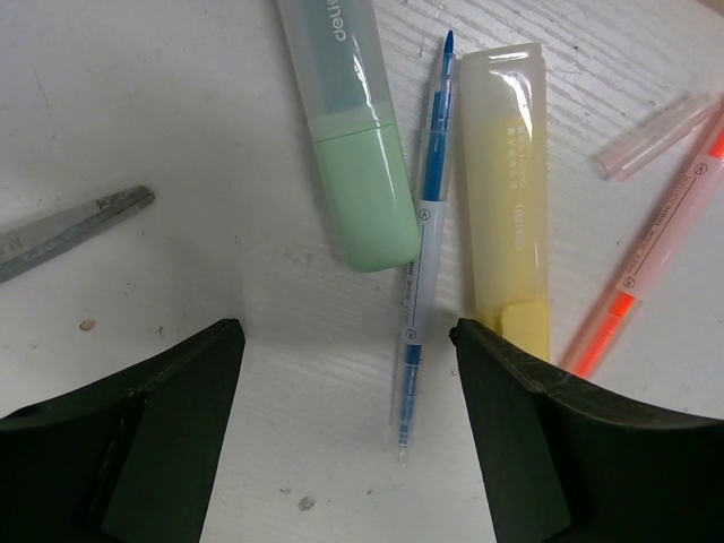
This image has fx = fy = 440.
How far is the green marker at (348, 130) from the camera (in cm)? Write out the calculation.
Actual size: about 2.2 cm
Endpoints: (313, 139), (393, 119)
Size in pixels = sqrt((393 - 313)^2 + (139 - 119)^2) = 82 px
Distance = focal length * actual size / size in pixels = 440 * 2.2 / 82 = 11.8 cm
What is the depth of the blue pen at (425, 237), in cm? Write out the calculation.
Actual size: about 15.1 cm
Endpoints: (399, 461), (450, 32)
Size in pixels = sqrt((450 - 399)^2 + (461 - 32)^2) = 432 px
Distance = focal length * actual size / size in pixels = 440 * 15.1 / 432 = 15.4 cm
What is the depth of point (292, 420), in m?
0.166
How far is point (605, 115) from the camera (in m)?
0.133
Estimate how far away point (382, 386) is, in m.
0.163
